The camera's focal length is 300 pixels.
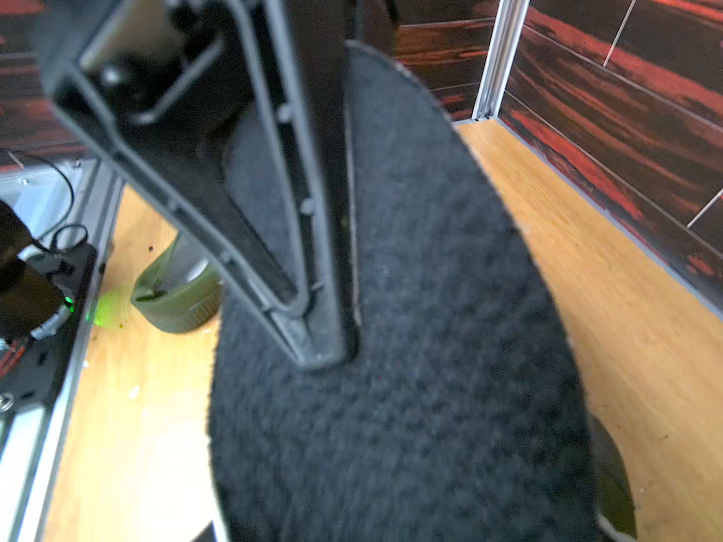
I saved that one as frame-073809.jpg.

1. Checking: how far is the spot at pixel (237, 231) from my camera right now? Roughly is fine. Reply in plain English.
The depth is 3 in.
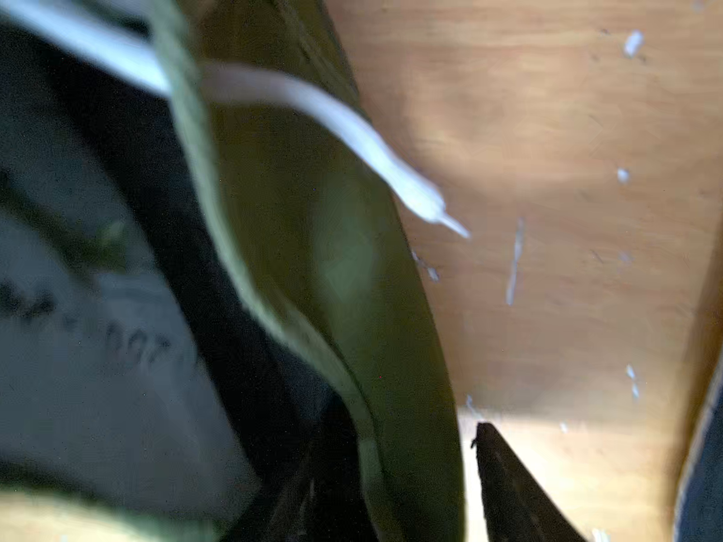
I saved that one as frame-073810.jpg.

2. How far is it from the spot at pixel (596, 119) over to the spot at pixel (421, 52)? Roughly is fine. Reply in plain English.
3 in
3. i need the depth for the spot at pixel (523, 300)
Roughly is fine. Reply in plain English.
Roughly 5 in from the viewpoint.
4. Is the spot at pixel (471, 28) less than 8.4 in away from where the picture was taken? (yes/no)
yes
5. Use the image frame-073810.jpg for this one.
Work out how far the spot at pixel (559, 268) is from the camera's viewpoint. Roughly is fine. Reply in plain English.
Roughly 4 in.
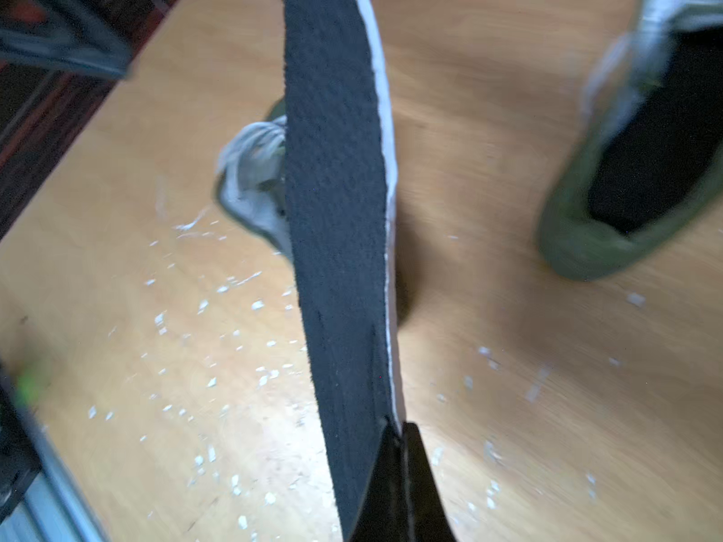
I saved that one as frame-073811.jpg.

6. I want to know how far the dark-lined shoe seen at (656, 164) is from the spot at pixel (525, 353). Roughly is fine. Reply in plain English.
approx 6 in
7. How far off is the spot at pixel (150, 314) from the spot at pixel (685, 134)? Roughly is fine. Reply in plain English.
The distance is about 20 in.
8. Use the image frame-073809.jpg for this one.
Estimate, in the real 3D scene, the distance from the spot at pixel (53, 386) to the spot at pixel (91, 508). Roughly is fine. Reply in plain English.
5 in or so.
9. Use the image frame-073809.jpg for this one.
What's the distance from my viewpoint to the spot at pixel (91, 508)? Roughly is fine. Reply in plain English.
Depth: 11 in.
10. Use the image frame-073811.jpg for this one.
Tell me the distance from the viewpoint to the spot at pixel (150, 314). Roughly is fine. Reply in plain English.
Estimated at 14 in.
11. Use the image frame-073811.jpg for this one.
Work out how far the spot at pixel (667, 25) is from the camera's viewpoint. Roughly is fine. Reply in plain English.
7 in from the camera.
